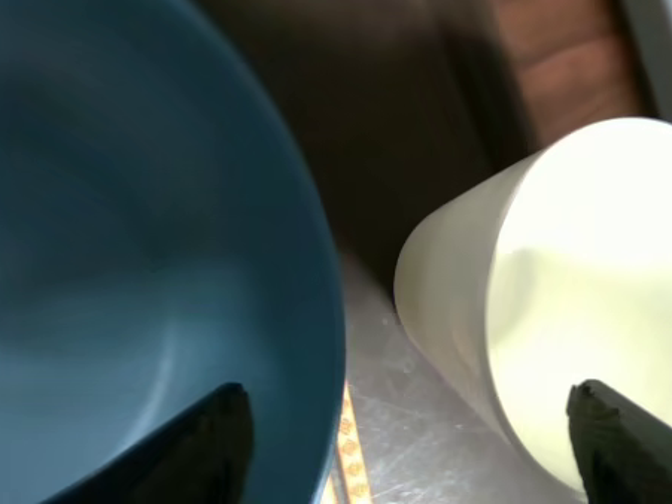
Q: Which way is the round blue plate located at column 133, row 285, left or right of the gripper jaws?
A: left
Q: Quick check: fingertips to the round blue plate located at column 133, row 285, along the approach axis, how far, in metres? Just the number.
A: 0.047
